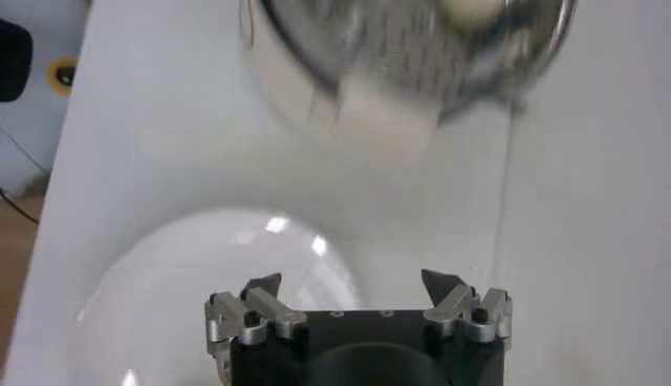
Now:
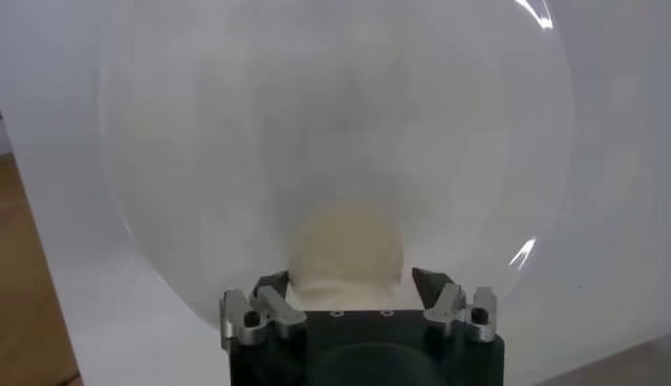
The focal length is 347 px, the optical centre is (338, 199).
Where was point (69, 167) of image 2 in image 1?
[49, 320]
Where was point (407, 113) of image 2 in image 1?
hidden
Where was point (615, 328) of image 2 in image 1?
out of view
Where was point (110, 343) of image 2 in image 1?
out of view
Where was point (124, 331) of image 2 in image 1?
out of view
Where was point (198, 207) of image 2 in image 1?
[116, 362]
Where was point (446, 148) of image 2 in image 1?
hidden
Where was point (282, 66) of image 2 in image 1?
[199, 293]
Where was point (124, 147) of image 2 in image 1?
[88, 318]
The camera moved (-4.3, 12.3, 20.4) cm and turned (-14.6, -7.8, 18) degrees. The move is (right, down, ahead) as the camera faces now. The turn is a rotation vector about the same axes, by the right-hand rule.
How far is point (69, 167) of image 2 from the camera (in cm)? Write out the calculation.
Match in image 1: (49, 320)
Lens distortion: small
Without the rotation = (49, 320) rotated by (14.6, 7.8, -18) degrees = (168, 285)
Parallax in y = 285 - 167 = 118 px
Pixels from centre = 285 - 199 = 86 px
Depth = (focal length · move down - pixels from centre · move ahead) / parallax = (347 · 12.3 - 86 · 20.4) / 118 = (4268.1 - 1754.4) / 118 = 2513.7 / 118 = 21.3 cm
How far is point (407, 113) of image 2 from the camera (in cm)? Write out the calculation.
Match in image 1: hidden, so can't triangulate
Depth by eye ≈ 24.4 cm
